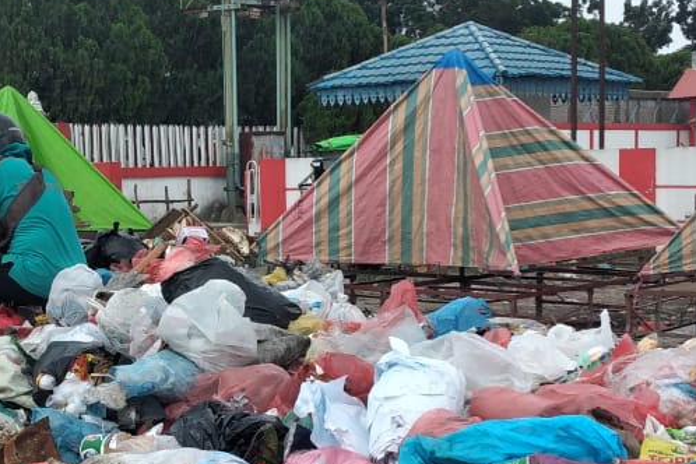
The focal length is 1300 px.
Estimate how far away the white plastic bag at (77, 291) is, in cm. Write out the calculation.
Edges: (74, 265), (74, 325)
Actual size ~ 27.7 cm
Apparent size = 325 - 265 = 60 px
Distance = focal length * actual size / apparent size = 1300 * 27.7 / 60 = 600.2 cm
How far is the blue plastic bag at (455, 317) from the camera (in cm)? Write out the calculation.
Edges: (427, 320), (492, 312)
Actual size ~ 28.8 cm
Apparent size = sqrt((492 - 427)**2 + (320 - 312)**2) = 65 px
Distance = focal length * actual size / apparent size = 1300 * 28.8 / 65 = 576.0 cm
